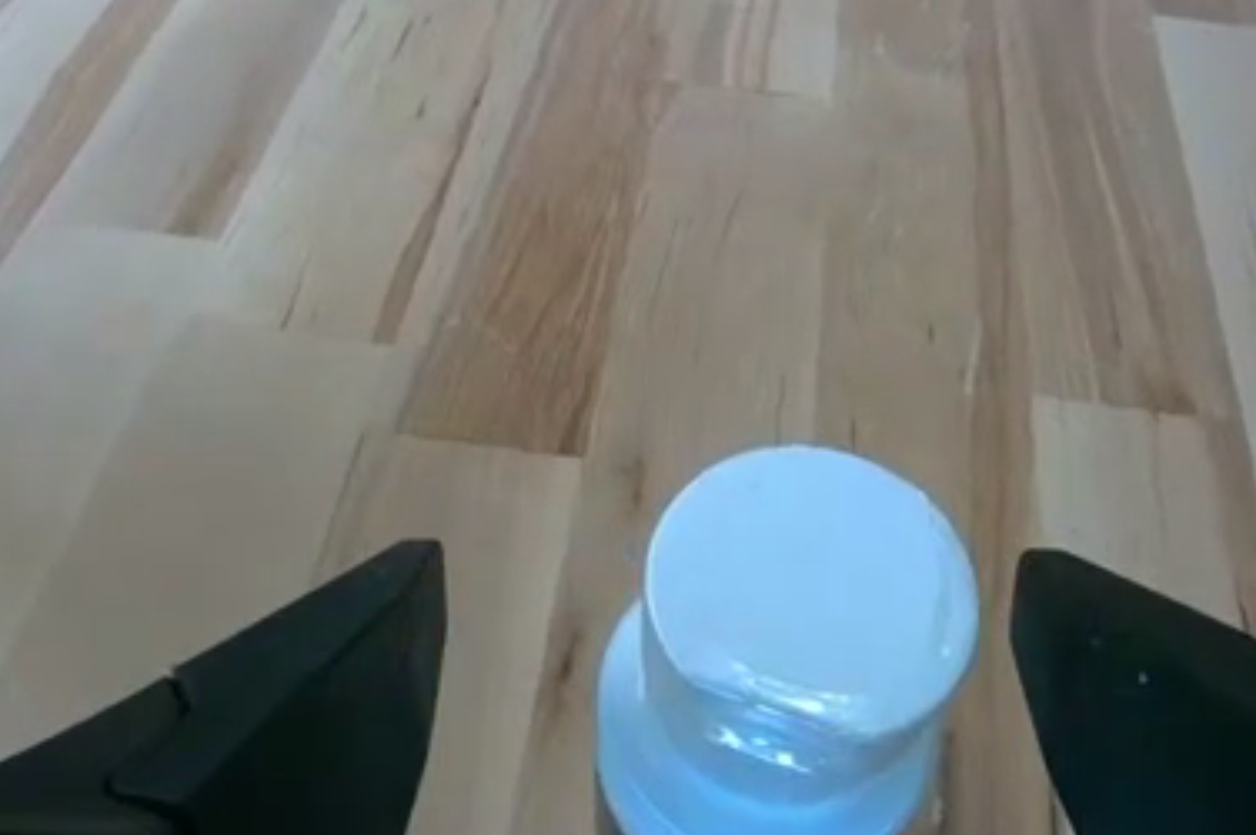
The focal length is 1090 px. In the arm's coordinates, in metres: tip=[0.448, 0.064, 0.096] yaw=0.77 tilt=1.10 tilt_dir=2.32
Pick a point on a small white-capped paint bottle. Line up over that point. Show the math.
Small white-capped paint bottle: pixel (790, 646)
Going straight down, the gripper lands at: (737, 614)
Error right in the image: about 0.002 m
Error up in the image: about -0.016 m
Image right, in the arm's axes = (cos(yaw), sin(yaw)) = (cos(0.77), sin(0.77)) = (0.718, 0.696)
Image up, in the arm's axes = (-sin(yaw), cos(yaw)) = (-0.696, 0.718)
Move = error right * image right + error up * image up = 0.002 * (0.718, 0.696) + (-0.016) * (-0.696, 0.718) = (0.013, -0.010) m
Target = tip + move = (0.448, 0.064) + (0.013, -0.010) = (0.461, 0.054) m
Distance to move = sqrt(0.013^2 + (-0.010)^2) = 0.016 m
Lined up before the move (within 0.02 m)? 0.016 < 0.02, so yes
